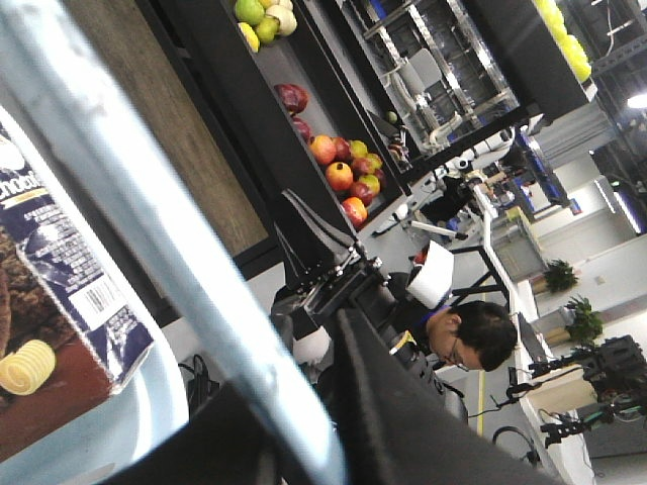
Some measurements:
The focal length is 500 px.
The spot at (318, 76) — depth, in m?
1.672 m
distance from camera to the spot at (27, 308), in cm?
18.6 cm
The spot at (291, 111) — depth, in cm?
125.2 cm
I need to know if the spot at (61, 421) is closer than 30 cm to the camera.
yes
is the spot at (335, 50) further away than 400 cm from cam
no
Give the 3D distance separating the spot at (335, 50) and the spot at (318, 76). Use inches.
21.0 in
